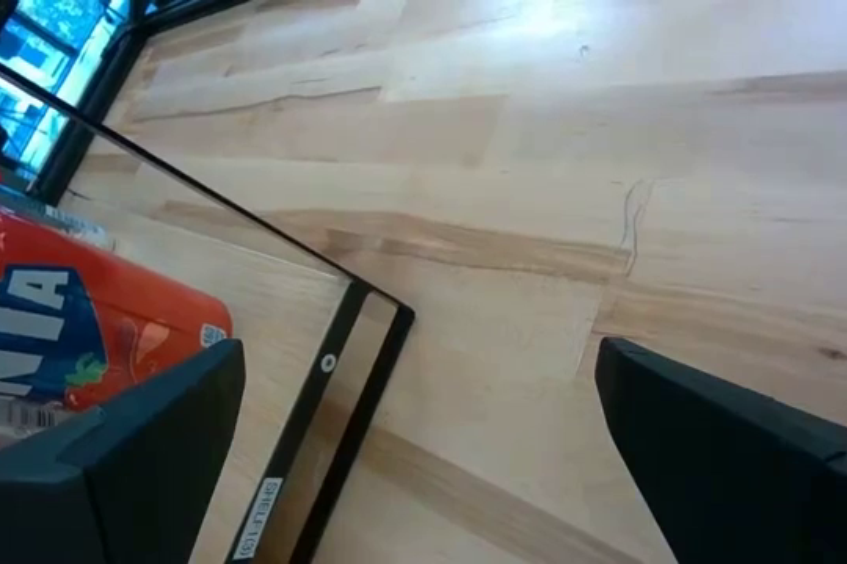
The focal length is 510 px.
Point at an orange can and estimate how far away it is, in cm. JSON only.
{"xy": [30, 318], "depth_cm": 17.4}
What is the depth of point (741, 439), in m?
0.073
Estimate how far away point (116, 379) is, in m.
0.199
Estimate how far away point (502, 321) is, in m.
0.217
